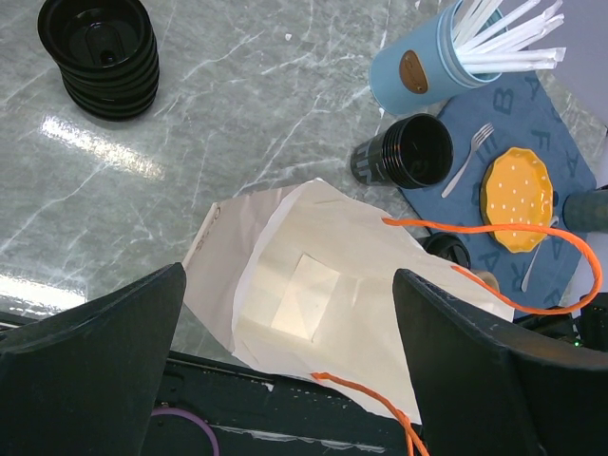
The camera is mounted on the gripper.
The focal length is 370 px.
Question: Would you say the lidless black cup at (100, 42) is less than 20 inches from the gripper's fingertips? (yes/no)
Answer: Yes

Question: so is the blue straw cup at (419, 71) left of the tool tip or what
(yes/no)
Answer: No

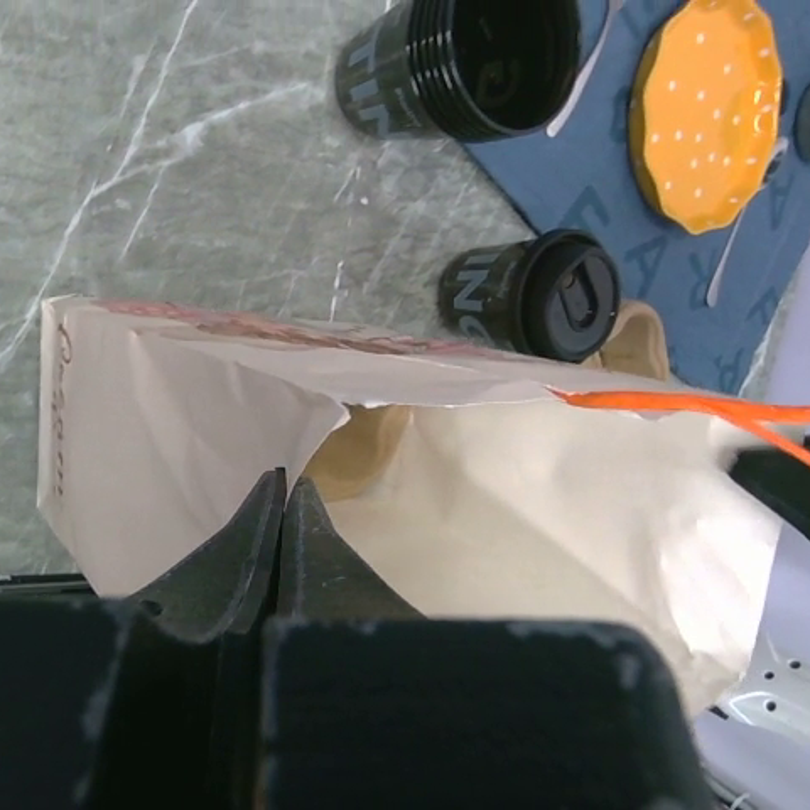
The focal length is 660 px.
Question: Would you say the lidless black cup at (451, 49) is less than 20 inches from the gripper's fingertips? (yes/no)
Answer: Yes

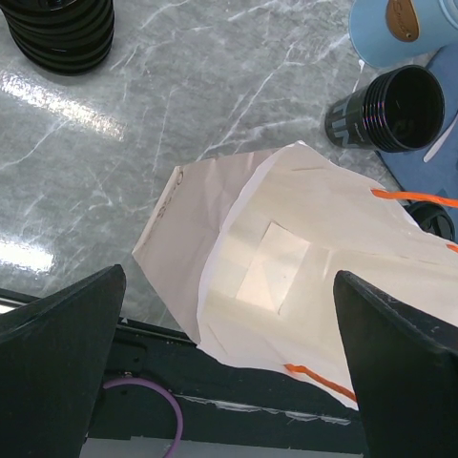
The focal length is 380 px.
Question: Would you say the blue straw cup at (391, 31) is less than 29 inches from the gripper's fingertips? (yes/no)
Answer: Yes

